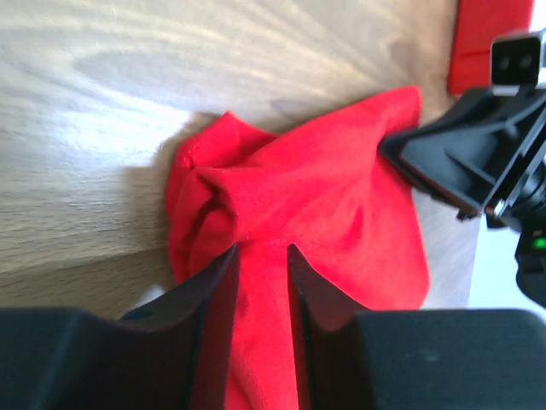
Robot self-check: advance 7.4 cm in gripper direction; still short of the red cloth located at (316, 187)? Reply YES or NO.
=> NO
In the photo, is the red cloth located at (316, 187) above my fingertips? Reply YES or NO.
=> YES
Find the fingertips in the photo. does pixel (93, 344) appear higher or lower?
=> lower
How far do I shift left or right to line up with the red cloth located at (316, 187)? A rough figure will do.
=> 3 cm to the right
